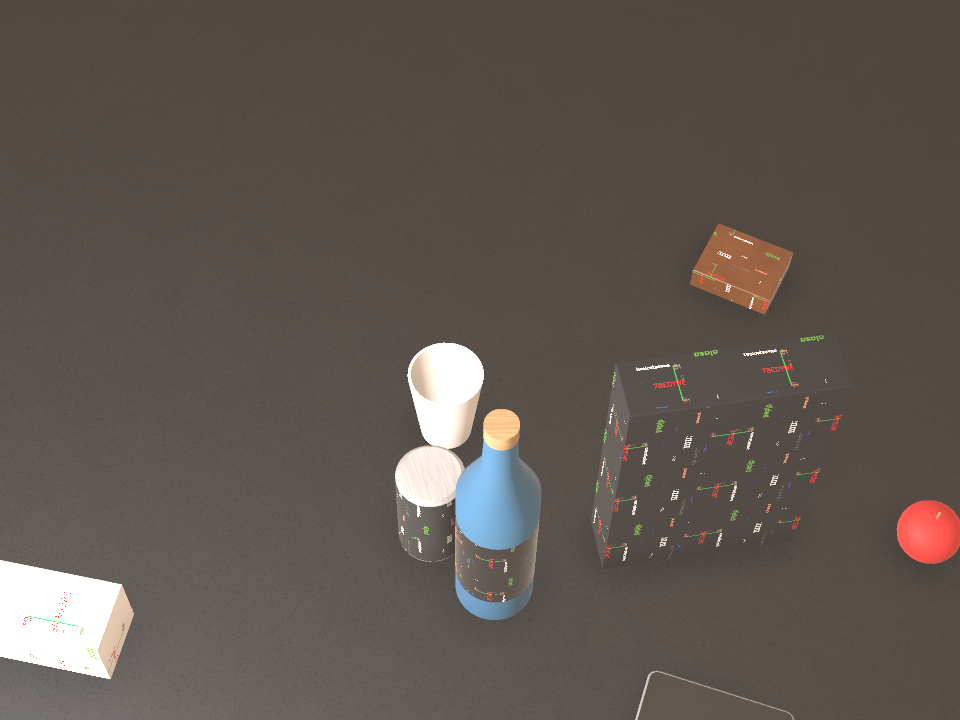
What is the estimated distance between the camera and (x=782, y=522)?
1499 millimetres

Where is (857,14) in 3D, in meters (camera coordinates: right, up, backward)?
(0.480, 0.440, -1.956)

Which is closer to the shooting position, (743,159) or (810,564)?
(810,564)

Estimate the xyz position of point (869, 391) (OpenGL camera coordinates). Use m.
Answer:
(0.415, -0.034, -1.638)

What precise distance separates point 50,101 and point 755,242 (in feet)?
2.809

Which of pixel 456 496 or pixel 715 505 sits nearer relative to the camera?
pixel 456 496

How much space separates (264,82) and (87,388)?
470 mm

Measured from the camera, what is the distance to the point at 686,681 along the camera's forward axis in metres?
1.445

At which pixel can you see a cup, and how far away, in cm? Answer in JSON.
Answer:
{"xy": [445, 384], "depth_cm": 158.9}

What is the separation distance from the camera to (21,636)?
140.0 cm

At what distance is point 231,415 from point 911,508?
0.697m

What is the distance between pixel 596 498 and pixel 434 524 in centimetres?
16.4

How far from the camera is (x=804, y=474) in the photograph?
1422 millimetres

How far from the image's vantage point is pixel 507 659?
1.464 m

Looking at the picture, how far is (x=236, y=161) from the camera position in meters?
1.805

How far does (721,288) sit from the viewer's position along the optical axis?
1.692m

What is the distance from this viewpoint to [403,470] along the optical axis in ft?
4.714

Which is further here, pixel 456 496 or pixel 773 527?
pixel 773 527

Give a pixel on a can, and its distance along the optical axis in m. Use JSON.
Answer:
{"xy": [427, 501], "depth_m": 1.420}
